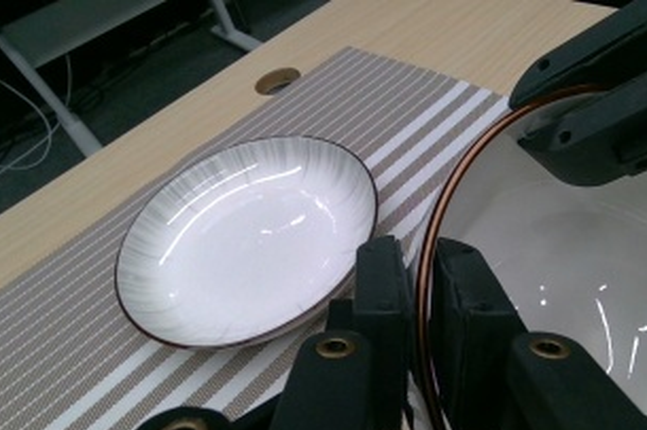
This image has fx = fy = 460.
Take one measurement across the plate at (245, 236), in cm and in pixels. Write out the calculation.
Actual size ≈ 17.6 cm
Edges: (123, 306), (371, 181)
Apparent size = √((371 − 123)² + (306 − 181)²) = 278 px
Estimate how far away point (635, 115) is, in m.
0.093
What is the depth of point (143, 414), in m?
0.271
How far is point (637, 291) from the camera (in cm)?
14.8
